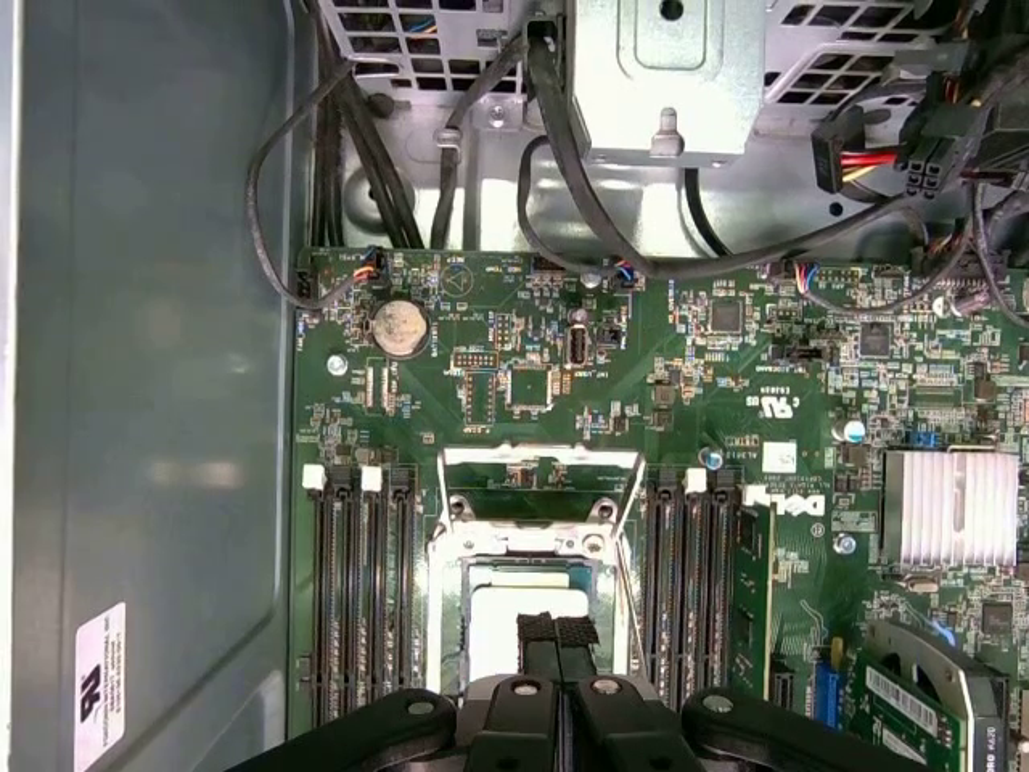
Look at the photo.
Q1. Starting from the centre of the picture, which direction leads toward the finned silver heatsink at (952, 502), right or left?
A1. right

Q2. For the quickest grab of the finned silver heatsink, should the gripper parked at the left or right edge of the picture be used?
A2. right

